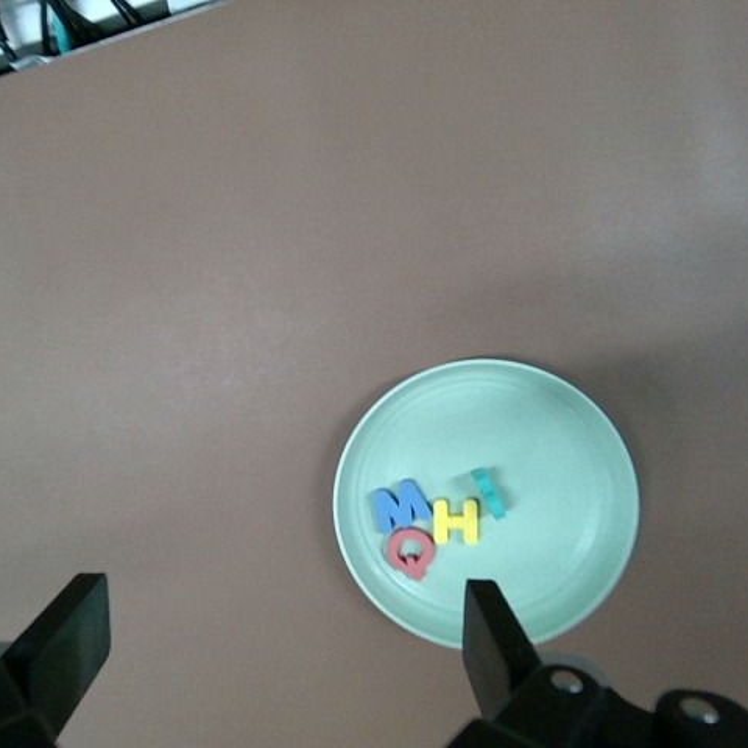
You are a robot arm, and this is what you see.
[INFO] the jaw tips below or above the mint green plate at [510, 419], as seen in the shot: Below.
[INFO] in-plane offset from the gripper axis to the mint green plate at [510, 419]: 137 mm to the right, then 13 mm up.
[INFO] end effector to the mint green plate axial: 253 mm.
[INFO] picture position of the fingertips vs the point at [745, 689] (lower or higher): Higher.
